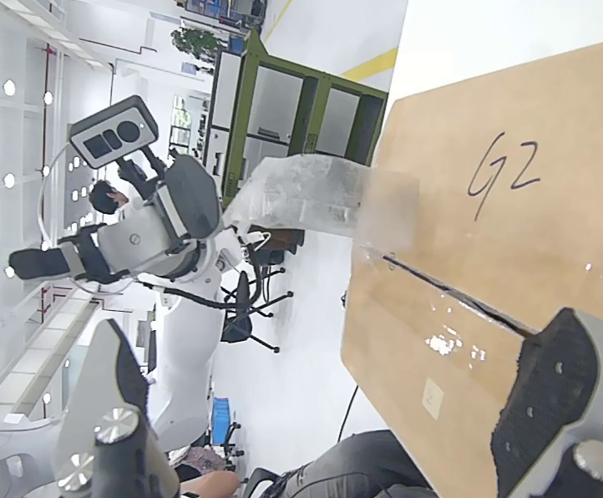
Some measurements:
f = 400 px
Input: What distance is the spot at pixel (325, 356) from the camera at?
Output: 246 centimeters.
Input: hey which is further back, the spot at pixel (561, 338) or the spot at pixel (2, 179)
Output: The spot at pixel (2, 179).
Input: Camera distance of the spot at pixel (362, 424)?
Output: 186 centimeters.
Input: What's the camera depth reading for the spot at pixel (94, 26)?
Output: 619 centimeters.
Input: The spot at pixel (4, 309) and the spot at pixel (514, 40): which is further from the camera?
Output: The spot at pixel (4, 309).
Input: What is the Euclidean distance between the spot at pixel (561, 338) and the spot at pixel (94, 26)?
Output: 751 centimeters.
